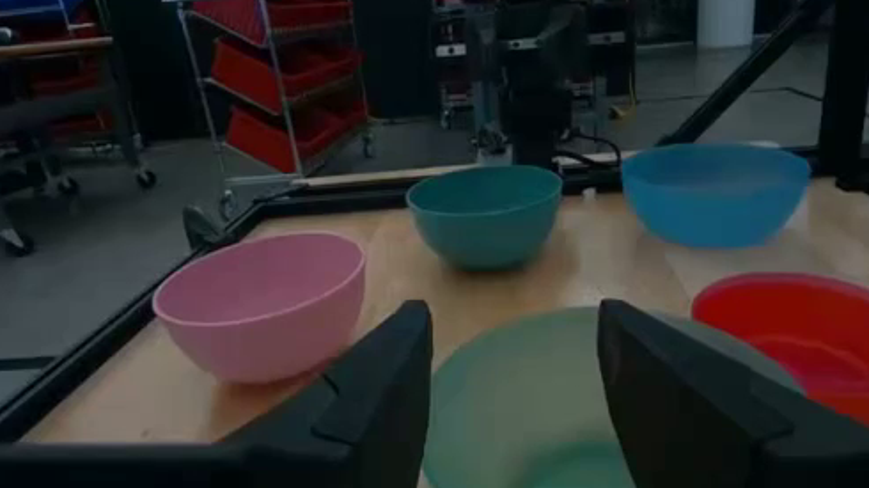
If the blue bowl located at (685, 204) were nudged toward the picture's centre line, which way would it travel, left or right?

left

Of left or right, which half of the picture lacks the pink bowl located at (236, 304)?

right

